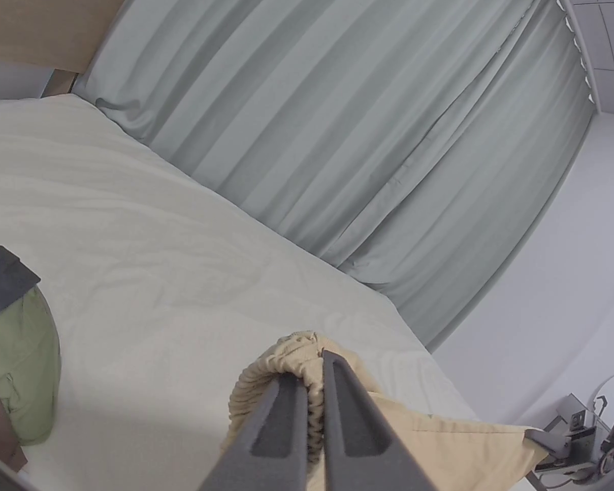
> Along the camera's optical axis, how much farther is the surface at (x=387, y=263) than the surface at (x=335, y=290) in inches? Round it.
15
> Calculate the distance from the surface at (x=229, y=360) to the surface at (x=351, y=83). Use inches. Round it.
44
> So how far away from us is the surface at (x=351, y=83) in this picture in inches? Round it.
39
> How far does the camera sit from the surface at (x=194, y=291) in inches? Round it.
19
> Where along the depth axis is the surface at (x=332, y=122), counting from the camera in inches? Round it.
42
